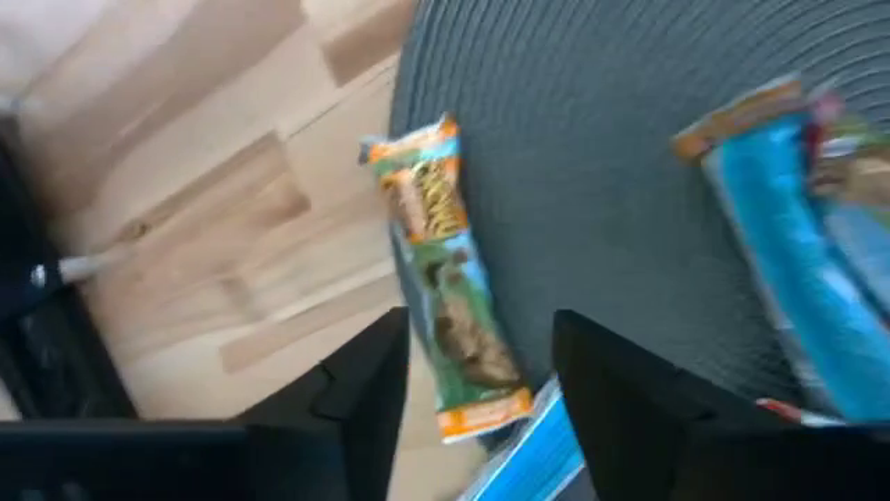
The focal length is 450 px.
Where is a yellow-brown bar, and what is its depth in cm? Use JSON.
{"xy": [444, 284], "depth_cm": 19.7}
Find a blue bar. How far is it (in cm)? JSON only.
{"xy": [790, 238], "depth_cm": 15.0}
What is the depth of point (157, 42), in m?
0.23
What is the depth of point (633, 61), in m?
0.17
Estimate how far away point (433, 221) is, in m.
0.19
